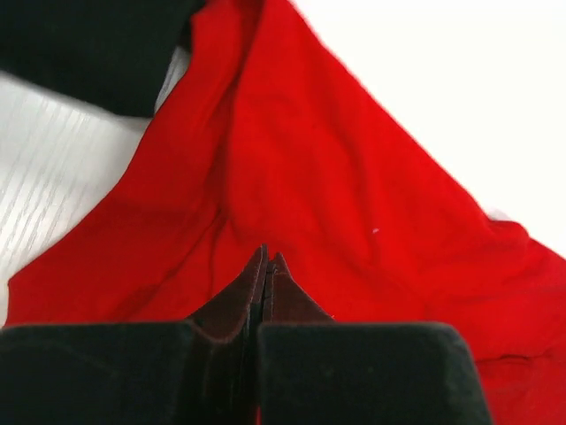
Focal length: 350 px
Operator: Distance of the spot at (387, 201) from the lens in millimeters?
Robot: 227
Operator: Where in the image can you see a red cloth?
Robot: (336, 178)
